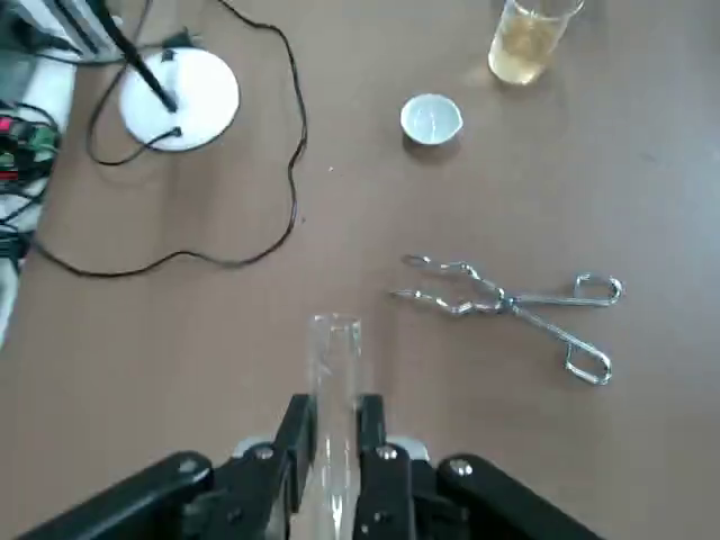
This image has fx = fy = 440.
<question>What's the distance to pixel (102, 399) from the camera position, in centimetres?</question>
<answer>Approx. 42.7 centimetres.</answer>
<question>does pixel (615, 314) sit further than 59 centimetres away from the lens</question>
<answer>No.</answer>
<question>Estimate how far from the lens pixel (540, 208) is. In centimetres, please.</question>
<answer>Approx. 48.0 centimetres.</answer>
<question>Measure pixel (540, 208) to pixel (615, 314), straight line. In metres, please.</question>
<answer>Approx. 0.135 metres.</answer>
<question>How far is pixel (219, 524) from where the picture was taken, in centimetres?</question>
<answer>Approx. 7.7 centimetres.</answer>
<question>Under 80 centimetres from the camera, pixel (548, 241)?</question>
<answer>Yes.</answer>
